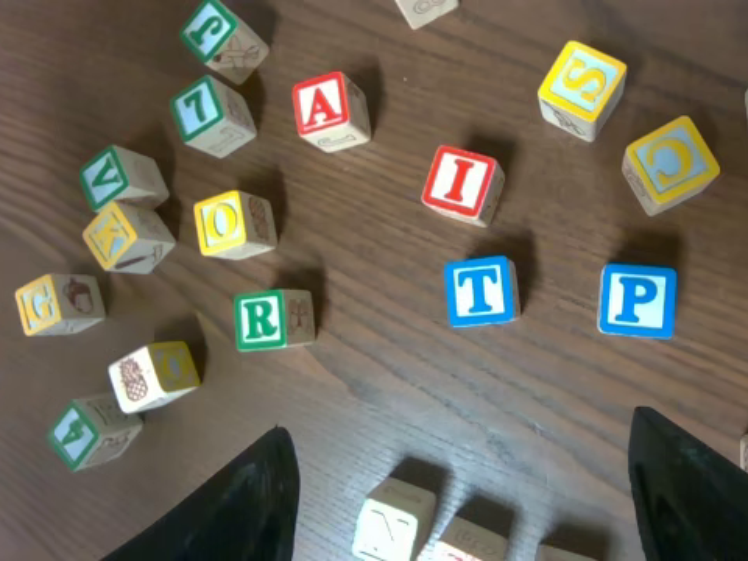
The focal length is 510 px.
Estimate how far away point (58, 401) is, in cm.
33.0
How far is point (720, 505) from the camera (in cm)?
6.4
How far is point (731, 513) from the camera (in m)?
0.06
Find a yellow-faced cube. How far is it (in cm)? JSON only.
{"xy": [669, 162], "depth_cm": 21.5}
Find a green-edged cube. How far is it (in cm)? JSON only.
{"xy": [275, 312], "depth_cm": 25.9}
